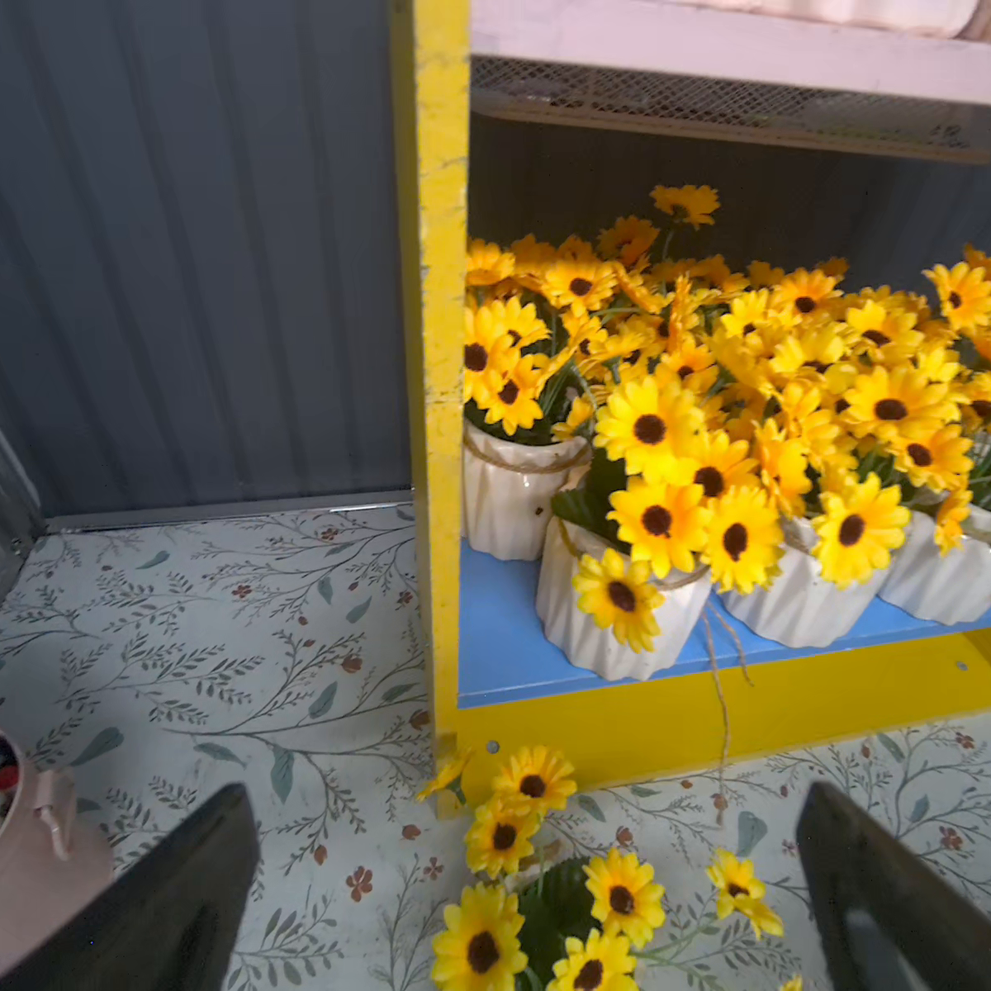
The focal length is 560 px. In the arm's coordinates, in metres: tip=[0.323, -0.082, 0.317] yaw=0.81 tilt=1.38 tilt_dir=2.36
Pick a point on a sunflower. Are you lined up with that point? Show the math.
Sunflower: at (620, 882)
Going straight down, the gripper lands: below the picture
Offset right in the picture ≈ 0.061 m
Offset up in the picture ≈ 0.052 m
Picture right, in the arm's axes = (cos(yaw), sin(yaw)) = (cos(0.81), sin(0.81)) = (0.689, 0.724)
Picture up, in the arm's axes = (-sin(yaw), cos(yaw)) = (-0.724, 0.689)
Move = offset right × picture right + offset up × picture up = 0.061 × (0.689, 0.724) + 0.052 × (-0.724, 0.689) = (0.004, 0.080) m
Target = tip + move = (0.323, -0.082) + (0.004, 0.080) = (0.327, -0.002) m
Distance to move = √(0.004² + 0.080²) = 0.080 m
Lined up (within 0.02 m)? 0.080 ≥ 0.02, so no
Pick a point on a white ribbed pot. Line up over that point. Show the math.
White ribbed pot: at (587, 645)
Going straight down, the gripper lands: below the picture
Offset right in the picture ≈ 0.046 m
Offset up in the picture ≈ 0.138 m
Picture right, in the arm's axes = (cos(yaw), sin(yaw)) = (cos(0.81), sin(0.81)) = (0.689, 0.724)
Picture up, in the arm's axes = (-sin(yaw), cos(yaw)) = (-0.724, 0.689)
Move = offset right × picture right + offset up × picture up = 0.046 × (0.689, 0.724) + 0.138 × (-0.724, 0.689) = (-0.068, 0.128) m
Target = tip + move = (0.323, -0.082) + (-0.068, 0.128) = (0.255, 0.046) m
Distance to move = √((-0.068)² + 0.128²) = 0.145 m
Lined up to begin with (within 0.02 m)? 0.145 ≥ 0.02, so no
